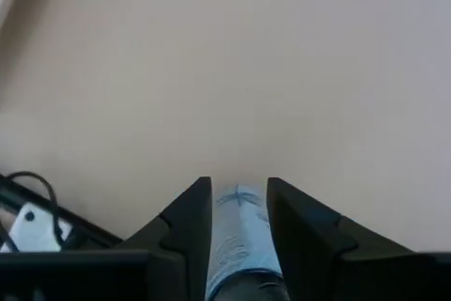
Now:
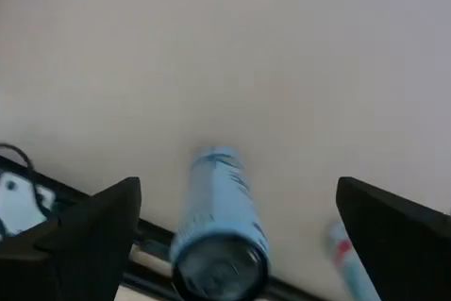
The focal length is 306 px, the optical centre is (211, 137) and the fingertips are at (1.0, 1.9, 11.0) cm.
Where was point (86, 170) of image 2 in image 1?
[104, 201]
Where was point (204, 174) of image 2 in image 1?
[232, 211]
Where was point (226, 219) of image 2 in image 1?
[259, 257]
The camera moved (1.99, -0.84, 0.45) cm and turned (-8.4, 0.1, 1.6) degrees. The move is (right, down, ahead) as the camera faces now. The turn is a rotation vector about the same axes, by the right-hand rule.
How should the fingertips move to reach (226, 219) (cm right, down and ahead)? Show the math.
Same point in image 1: (259, 257)
Lens distortion: small
Without the rotation = (259, 257) rotated by (8.4, -0.1, -1.6) degrees = (259, 206)
Shift in x = 259 - 226 = 33 px
Pixels from centre = 259 - 211 = 48 px
Depth = (focal length · move right - pixels from centre · move ahead) / shift = (306 · 1.99 - 48 · 0.45) / 33 = (608.94 - 21.6) / 33 = 587.34 / 33 = 17.8 cm
Right of the camera = (x - centre x) · depth / focal length = (226 - 211) · 17.8 / 306 = 0.9 cm
Down from the camera = (y - centre y) · depth / focal length = (219 - 137) · 17.8 / 306 = 4.8 cm
Offset = (right, down, depth) - fingertips = (0.9, 4.8, 17.8) - (1.0, 1.9, 11.0) = (-0.1, 2.9, 6.8) cm
Between the fingers? no
